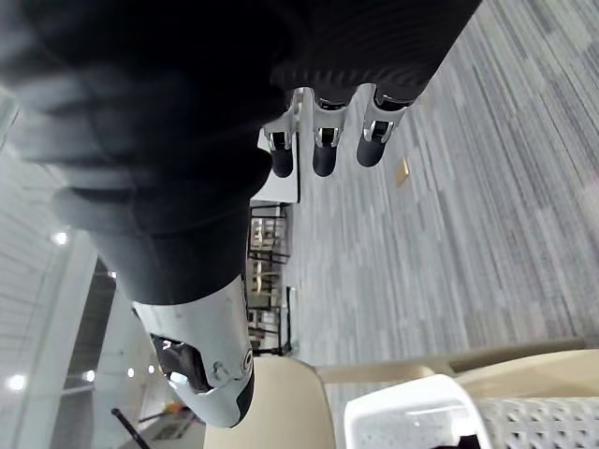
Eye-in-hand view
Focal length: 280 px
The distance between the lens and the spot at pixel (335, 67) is 2.7 inches.
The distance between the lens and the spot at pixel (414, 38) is 2.5 inches.
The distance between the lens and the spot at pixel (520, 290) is 25.4 inches.
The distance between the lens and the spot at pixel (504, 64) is 28.5 inches.
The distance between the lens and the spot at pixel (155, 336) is 3.4 inches.
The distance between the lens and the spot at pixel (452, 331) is 33.1 inches.
